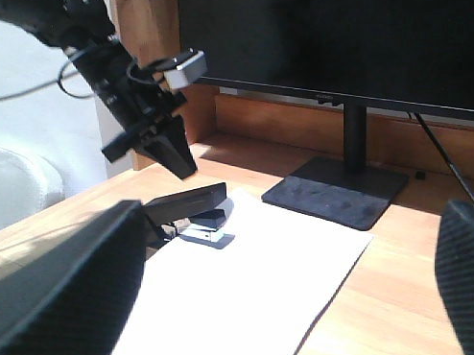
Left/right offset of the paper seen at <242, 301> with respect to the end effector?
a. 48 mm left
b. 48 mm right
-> a
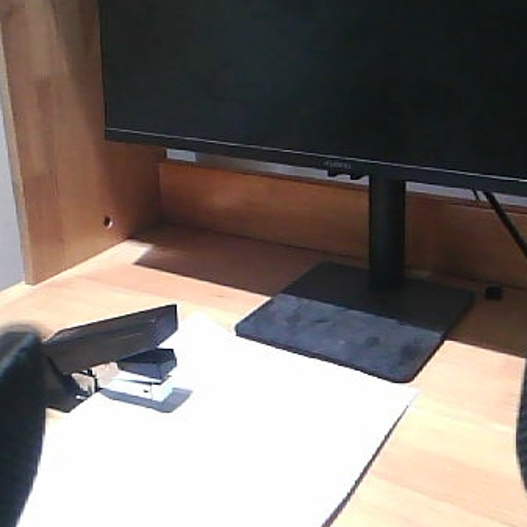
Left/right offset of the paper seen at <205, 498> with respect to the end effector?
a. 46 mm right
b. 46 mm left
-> b
